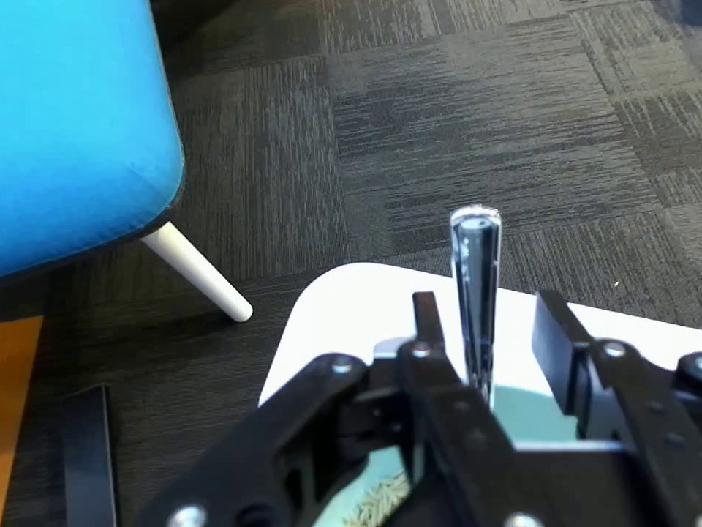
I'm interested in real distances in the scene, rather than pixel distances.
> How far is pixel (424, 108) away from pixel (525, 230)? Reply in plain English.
The direct distance between pixel (424, 108) and pixel (525, 230) works out to 406 mm.
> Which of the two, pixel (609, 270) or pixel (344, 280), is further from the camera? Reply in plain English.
Of pixel (609, 270) and pixel (344, 280), the more distant from the viewpoint is pixel (609, 270).
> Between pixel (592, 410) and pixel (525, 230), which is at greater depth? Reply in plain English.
In terms of distance to the camera, between pixel (592, 410) and pixel (525, 230) the larger belongs to pixel (525, 230).
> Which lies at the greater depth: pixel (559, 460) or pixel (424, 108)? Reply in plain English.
Between pixel (559, 460) and pixel (424, 108), the greater distance from the camera belongs to pixel (424, 108).
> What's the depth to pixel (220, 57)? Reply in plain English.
The depth at pixel (220, 57) is 1455 mm.
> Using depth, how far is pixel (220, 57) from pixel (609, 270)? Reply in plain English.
Measured in 3D, the distance from pixel (220, 57) to pixel (609, 270) is 1108 mm.
